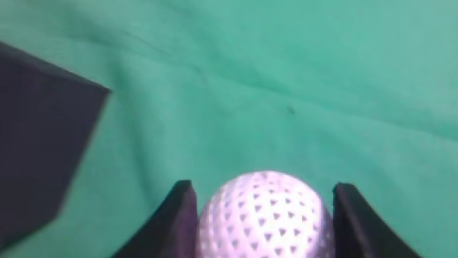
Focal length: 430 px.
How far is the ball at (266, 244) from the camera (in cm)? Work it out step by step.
Physical span ≈ 3.3 cm
Edges: (197, 244), (333, 244)
Apparent span = 333 - 197 = 136 px
Distance = focal length * physical span / apparent span = 430 * 3.3 / 136 = 10.4 cm
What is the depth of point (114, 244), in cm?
24.8
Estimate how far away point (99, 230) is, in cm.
24.9
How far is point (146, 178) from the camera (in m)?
0.250
